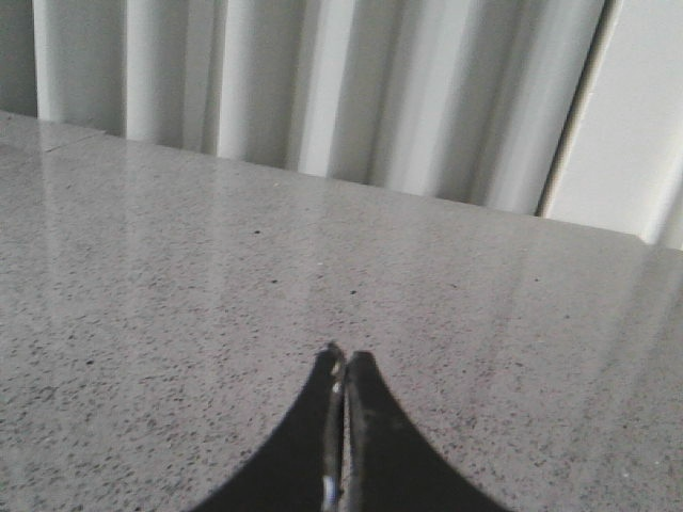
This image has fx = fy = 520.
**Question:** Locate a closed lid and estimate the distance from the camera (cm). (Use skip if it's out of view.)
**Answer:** skip

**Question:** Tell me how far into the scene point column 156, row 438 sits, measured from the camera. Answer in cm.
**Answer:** 23.8

